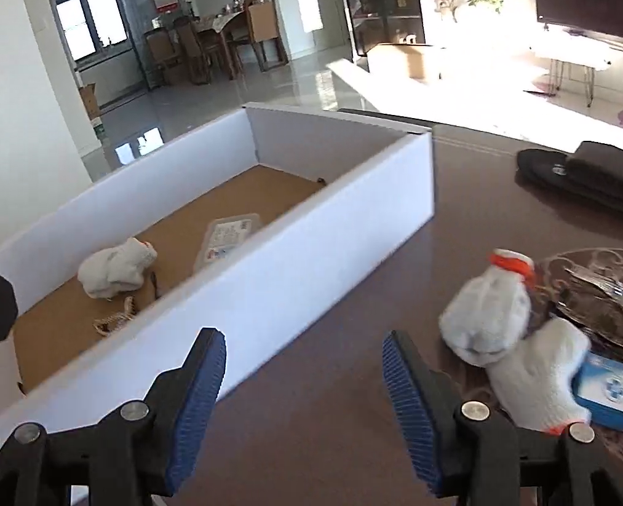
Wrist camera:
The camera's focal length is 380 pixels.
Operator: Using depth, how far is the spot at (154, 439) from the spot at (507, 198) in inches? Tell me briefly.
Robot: roughly 17.2 inches
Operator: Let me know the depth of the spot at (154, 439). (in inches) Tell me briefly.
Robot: Maybe 2.7 inches.
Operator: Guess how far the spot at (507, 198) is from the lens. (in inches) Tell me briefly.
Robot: Depth: 15.8 inches.
